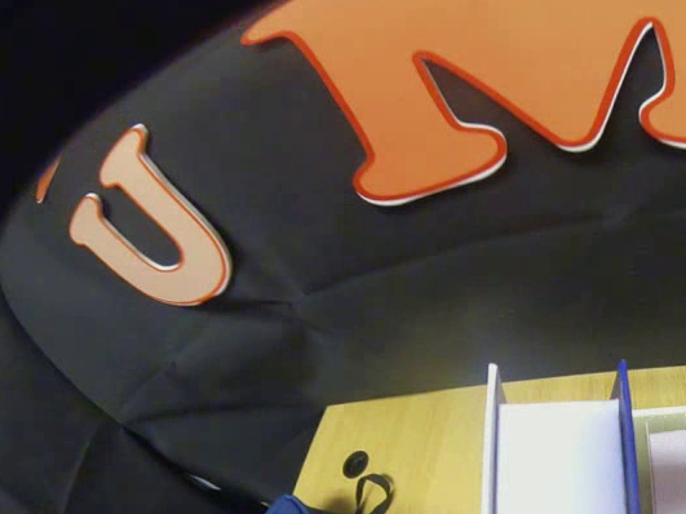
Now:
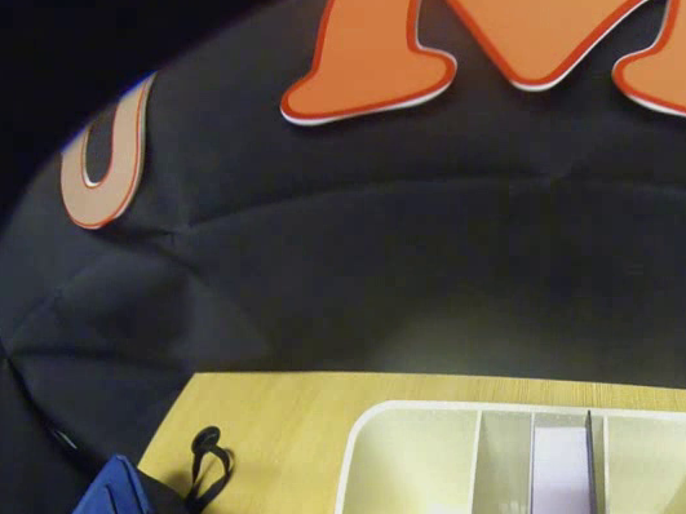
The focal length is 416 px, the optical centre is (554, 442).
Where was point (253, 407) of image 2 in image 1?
[393, 428]
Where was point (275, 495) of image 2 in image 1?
[431, 505]
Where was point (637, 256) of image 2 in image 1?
out of view
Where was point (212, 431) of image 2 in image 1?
[359, 456]
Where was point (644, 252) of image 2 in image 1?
out of view
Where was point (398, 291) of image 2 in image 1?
[508, 319]
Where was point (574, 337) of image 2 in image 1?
[668, 332]
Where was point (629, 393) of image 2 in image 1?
out of view
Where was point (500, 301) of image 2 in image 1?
[599, 315]
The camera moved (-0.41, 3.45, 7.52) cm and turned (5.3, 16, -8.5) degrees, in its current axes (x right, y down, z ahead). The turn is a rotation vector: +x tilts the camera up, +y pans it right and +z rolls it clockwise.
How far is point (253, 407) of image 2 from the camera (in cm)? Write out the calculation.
In image 1: (393, 428)
Lens distortion: too large to triangulate
Estimated depth ≈ 49.9 cm
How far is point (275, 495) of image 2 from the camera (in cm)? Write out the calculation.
In image 1: (431, 505)
Lens distortion: too large to triangulate
Estimated depth ≈ 42.2 cm
